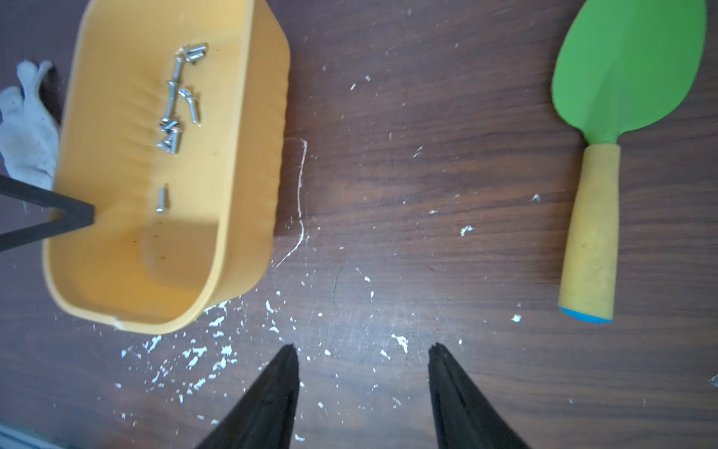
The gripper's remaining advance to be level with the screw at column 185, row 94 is 21.1 cm.
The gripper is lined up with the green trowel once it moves 17.3 cm right and 10.7 cm up.
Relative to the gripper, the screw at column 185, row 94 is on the left.
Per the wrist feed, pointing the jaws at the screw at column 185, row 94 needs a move up.
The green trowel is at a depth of 16.0 cm.
